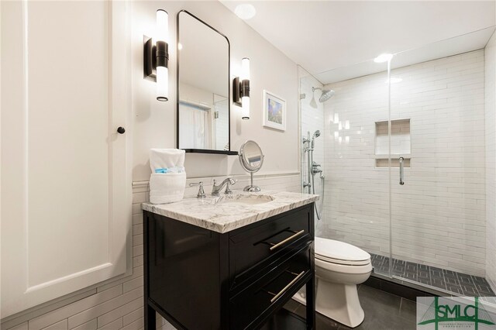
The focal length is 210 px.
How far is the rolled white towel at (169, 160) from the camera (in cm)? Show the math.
Endpoints: (149, 160), (184, 160)
Actual size ~ 17.3 cm
Size in pixels = 184 - 149 = 35 px
Depth = focal length * actual size / size in pixels = 210 * 17.3 / 35 = 103.8 cm
